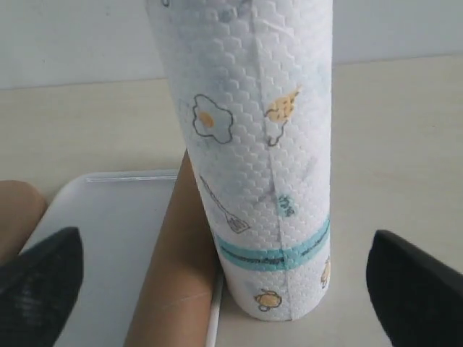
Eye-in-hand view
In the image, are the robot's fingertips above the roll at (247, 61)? No.
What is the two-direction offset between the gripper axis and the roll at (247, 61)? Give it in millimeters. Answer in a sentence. To point right at the roll at (247, 61), I need to shift 8 mm right and 59 mm up.
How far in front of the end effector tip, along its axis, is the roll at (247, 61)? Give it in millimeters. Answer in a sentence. To be level with the roll at (247, 61), the gripper must still advance 42 mm.
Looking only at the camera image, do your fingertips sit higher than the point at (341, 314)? Yes.
